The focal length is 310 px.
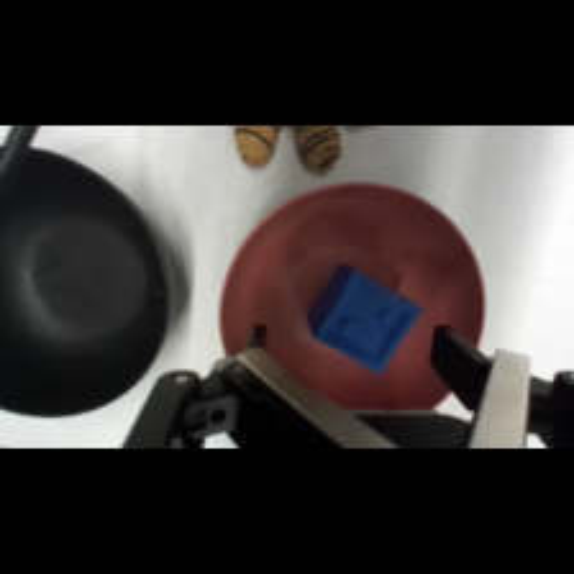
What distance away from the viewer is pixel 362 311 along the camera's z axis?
0.203 metres

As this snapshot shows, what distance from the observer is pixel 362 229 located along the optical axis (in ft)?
0.779

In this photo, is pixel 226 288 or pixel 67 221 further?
pixel 67 221

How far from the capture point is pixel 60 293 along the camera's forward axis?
25.1cm

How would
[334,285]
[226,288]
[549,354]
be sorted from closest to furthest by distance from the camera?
[226,288]
[334,285]
[549,354]

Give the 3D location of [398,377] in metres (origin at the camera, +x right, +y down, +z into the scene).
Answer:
(0.089, 0.070, 0.250)

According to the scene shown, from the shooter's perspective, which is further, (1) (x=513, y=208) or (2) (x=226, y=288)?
(1) (x=513, y=208)

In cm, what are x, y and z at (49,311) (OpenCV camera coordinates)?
(-19.5, 1.7, 25.3)

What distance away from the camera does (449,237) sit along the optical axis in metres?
0.200

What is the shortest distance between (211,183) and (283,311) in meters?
0.115

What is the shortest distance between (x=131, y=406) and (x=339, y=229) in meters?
0.233

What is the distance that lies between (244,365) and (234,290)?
10.7cm

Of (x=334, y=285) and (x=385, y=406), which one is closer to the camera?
(x=334, y=285)

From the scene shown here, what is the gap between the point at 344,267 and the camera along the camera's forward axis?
22.1cm

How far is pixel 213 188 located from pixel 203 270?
6.5 cm

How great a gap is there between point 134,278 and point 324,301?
15.3 centimetres

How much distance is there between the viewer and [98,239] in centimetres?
24.3

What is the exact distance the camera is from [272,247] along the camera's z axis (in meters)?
0.229

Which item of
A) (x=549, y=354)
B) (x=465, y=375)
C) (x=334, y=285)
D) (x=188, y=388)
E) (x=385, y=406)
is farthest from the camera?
(x=549, y=354)

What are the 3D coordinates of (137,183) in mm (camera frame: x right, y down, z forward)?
(-115, -82, 236)

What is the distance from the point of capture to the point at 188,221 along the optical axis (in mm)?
243

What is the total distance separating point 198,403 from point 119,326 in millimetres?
195

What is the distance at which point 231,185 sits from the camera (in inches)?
9.38
